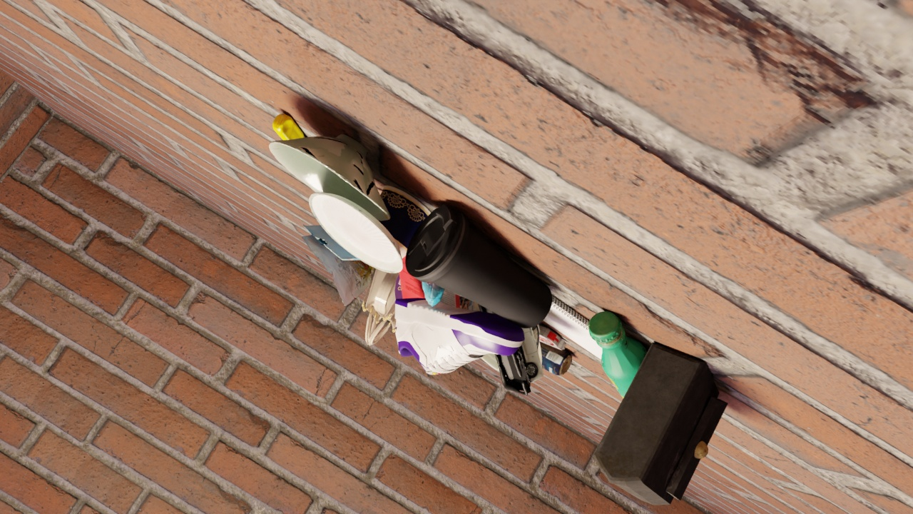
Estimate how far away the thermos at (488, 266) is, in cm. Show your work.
Opposite edges: (412, 237), (551, 302)
True size across the line of sight ~ 21.2 cm
Size in pixels = sqrt((551 - 412)**2 + (302 - 237)**2) = 153 px
Focal length ~ 650 px
Distance from the camera = focal length * true size / size in pixels = 650 * 21.2 / 153 = 90.1 cm
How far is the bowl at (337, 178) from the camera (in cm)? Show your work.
Opposite edges: (268, 145), (380, 195)
True size across the line of sight ~ 15.7 cm
Size in pixels = sqrt((380 - 268)**2 + (195 - 145)**2) = 123 px
Distance from the camera = focal length * true size / size in pixels = 650 * 15.7 / 123 = 83.0 cm
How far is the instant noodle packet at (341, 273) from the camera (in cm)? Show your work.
Opposite edges: (308, 235), (351, 303)
True size across the line of sight ~ 15.7 cm
Size in pixels = sqrt((351 - 308)**2 + (303 - 235)**2) = 80 px
Distance from the camera = focal length * true size / size in pixels = 650 * 15.7 / 80 = 127.6 cm
